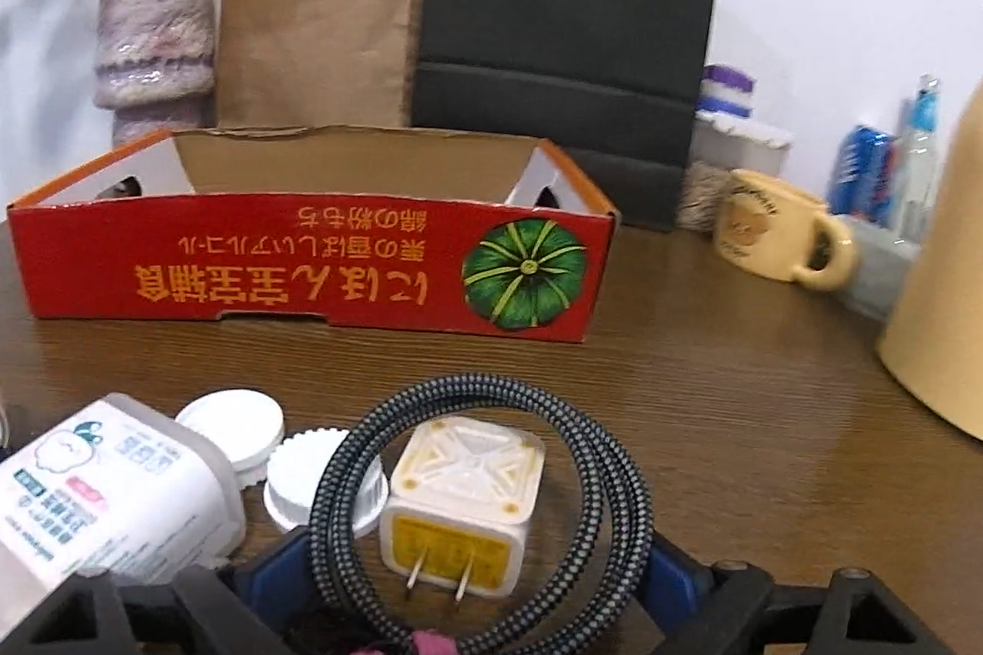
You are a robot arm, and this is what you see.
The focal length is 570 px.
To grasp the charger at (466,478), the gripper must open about 0.04 meters.
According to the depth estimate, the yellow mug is 0.41 meters from the camera.
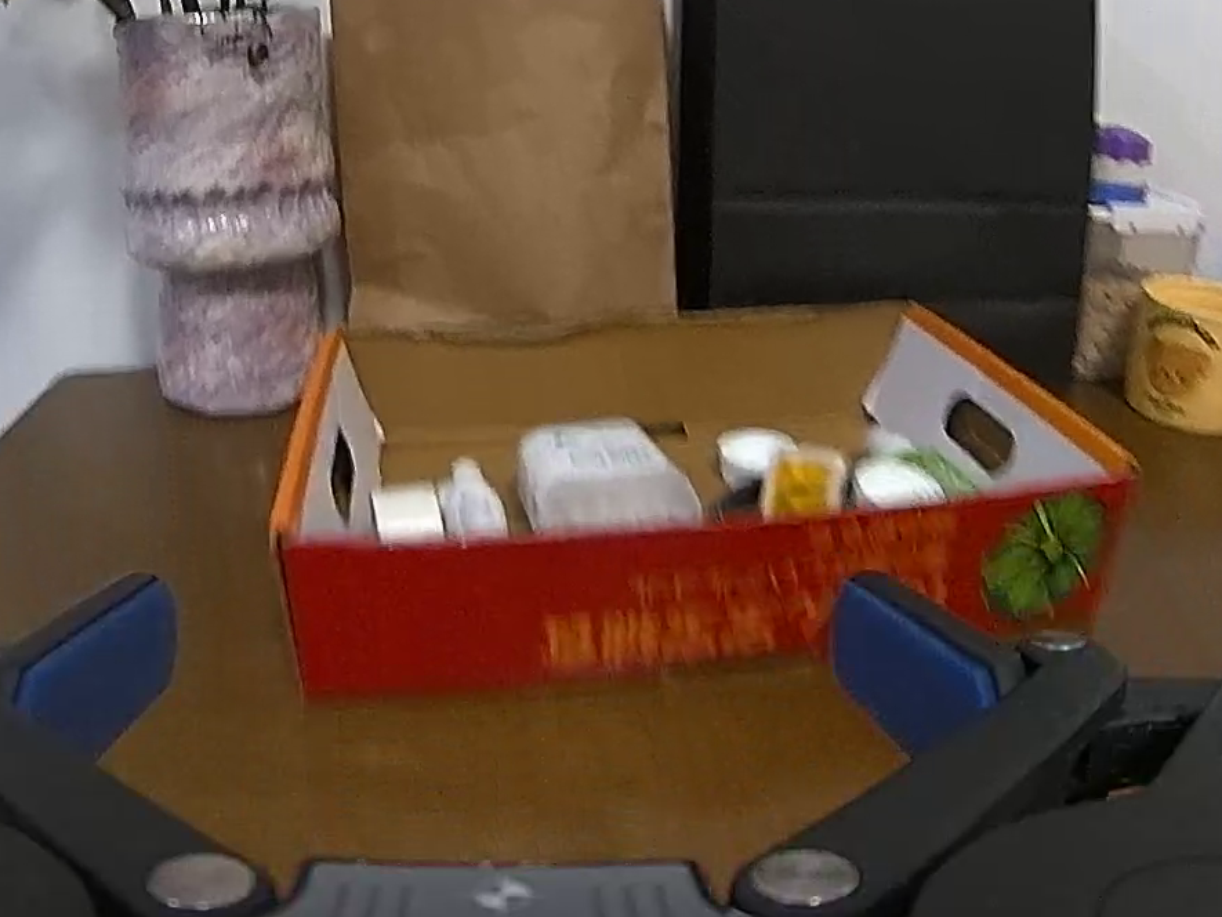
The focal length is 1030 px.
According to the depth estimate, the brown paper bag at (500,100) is 0.61 meters from the camera.
